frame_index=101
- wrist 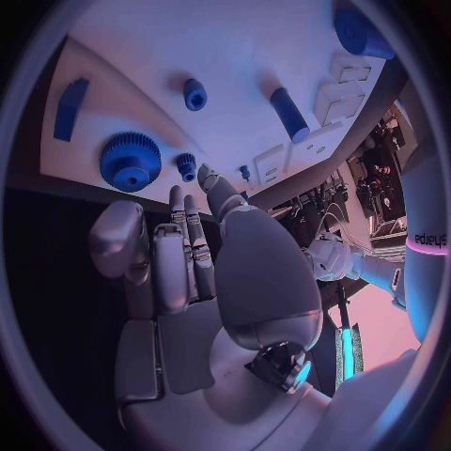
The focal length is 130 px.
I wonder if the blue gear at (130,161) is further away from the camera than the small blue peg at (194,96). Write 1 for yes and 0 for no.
1

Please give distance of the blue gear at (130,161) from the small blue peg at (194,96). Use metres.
0.069 meters

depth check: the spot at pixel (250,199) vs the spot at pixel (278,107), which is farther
I think the spot at pixel (250,199).

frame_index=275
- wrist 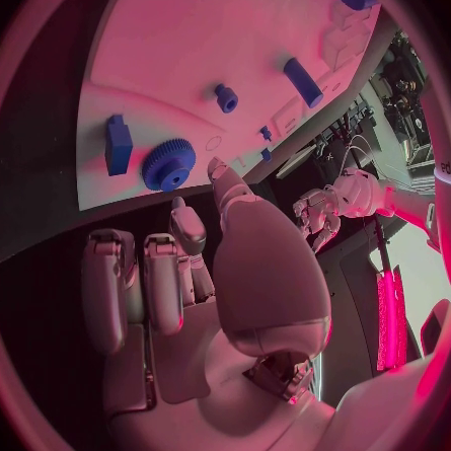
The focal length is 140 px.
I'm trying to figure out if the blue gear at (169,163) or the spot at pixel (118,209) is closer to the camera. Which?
I'd say the blue gear at (169,163).

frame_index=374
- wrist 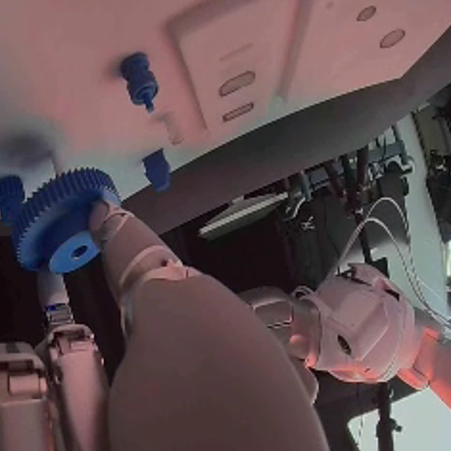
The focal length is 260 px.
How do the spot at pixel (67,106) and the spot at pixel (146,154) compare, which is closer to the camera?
The spot at pixel (67,106) is nearer the lens.

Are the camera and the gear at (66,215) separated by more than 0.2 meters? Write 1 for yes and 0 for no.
0

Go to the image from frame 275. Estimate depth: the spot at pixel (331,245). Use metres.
Roughly 2.439 meters.

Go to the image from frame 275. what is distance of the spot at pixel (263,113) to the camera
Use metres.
0.157 meters or so.

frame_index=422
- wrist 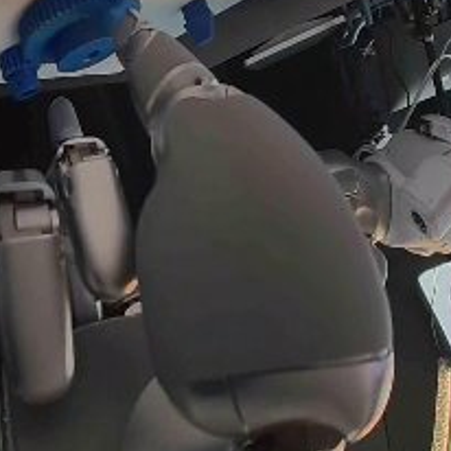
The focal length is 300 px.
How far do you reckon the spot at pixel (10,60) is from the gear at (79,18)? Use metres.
The distance is about 0.045 meters.

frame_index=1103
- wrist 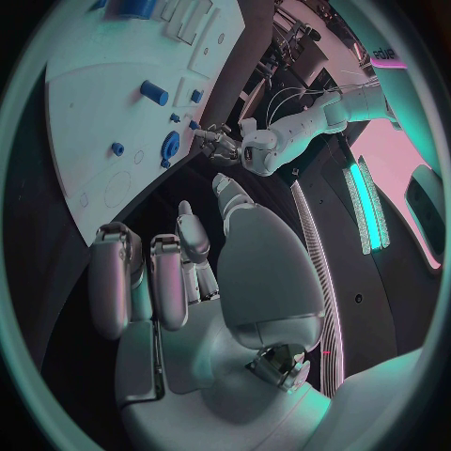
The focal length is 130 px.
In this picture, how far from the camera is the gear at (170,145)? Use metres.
Looks like 0.259 meters.

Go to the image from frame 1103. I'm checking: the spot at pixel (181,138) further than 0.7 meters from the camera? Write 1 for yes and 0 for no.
0

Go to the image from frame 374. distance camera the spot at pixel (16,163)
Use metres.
The camera is 0.115 meters from the spot at pixel (16,163).

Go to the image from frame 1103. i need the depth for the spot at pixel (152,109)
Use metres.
Maybe 0.154 meters.

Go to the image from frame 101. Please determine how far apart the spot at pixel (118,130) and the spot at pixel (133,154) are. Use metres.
About 0.021 meters, straight-line.

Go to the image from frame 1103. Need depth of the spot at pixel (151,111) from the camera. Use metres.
Approximately 0.154 meters.

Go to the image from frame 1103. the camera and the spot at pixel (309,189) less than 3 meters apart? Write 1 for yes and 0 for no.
1

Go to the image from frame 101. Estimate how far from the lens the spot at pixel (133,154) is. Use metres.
Somewhere near 0.085 meters.

